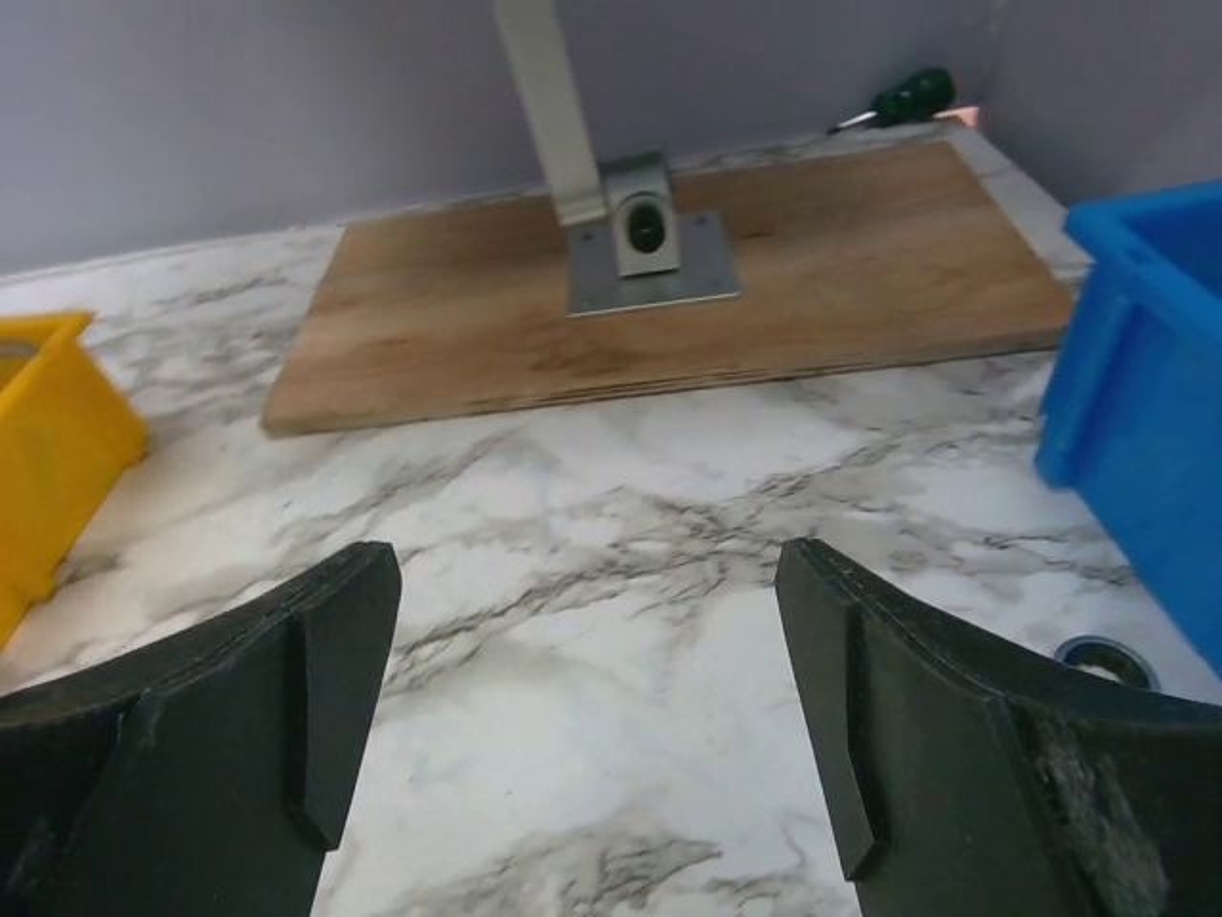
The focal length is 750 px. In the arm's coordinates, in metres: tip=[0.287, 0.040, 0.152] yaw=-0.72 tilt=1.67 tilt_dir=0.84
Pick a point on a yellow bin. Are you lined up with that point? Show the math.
Yellow bin: at (69, 430)
Going straight down, the gripper lands at: (657, 827)
Offset right in the picture ≈ -0.281 m
Offset up in the picture ≈ 0.185 m
Picture right, in the arm's axes = (cos(yaw), sin(yaw)) = (cos(-0.72), sin(-0.72)) = (0.752, -0.659)
Picture up, in the arm's axes = (-sin(yaw), cos(yaw)) = (0.659, 0.752)
Move = offset right × picture right + offset up × picture up = -0.281 × (0.752, -0.659) + 0.185 × (0.659, 0.752) = (-0.089, 0.324) m
New position = tip + move = (0.287, 0.040) + (-0.089, 0.324) = (0.198, 0.364) m
Length of the move = √((-0.089)² + 0.324²) = 0.336 m
Lined up (within 0.02 m)? 0.336 ≥ 0.02, so no
